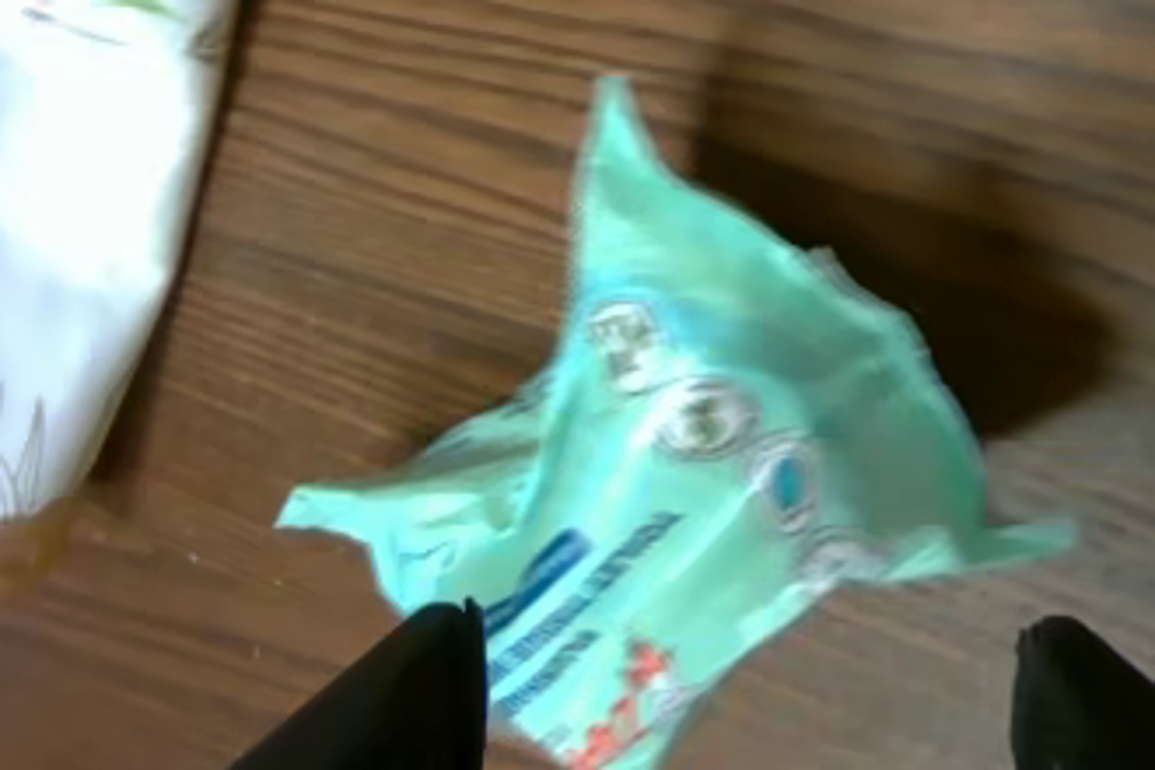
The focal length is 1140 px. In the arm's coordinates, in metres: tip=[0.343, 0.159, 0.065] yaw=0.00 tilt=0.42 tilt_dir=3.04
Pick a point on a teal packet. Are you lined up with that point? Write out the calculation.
Teal packet: pixel (729, 467)
Spot straight below the gripper: (906, 425)
Error right in the picture ≈ -0.016 m
Error up in the picture ≈ -0.002 m
Picture right, in the arm's axes = (cos(yaw), sin(yaw)) = (cos(0.00), sin(0.00)) = (1.000, 0.000)
Picture up, in the arm's axes = (-sin(yaw), cos(yaw)) = (0.000, 1.000)
Move = error right × picture right + error up × picture up = -0.016 × (1.000, 0.000) + (-0.002) × (0.000, 1.000) = (-0.016, -0.002) m
Target = tip + move = (0.343, 0.159) + (-0.016, -0.002) = (0.327, 0.157) m
Length of the move = √((-0.016)² + (-0.002)²) = 0.016 m
Lined up (within 0.02 m)? 0.016 < 0.02, so yes
